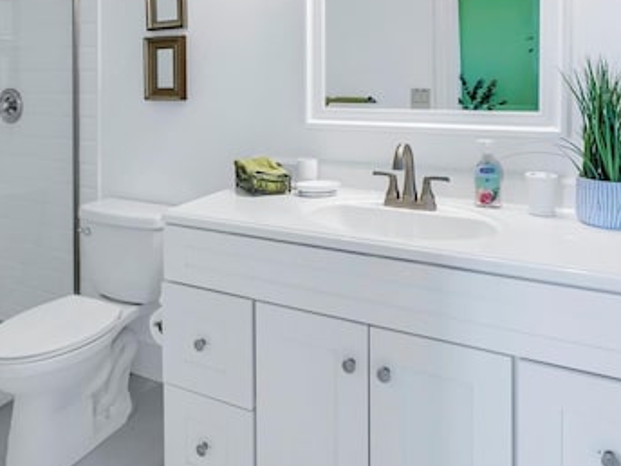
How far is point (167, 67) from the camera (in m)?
2.18
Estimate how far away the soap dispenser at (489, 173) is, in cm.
156.6
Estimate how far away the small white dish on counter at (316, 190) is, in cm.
172.0
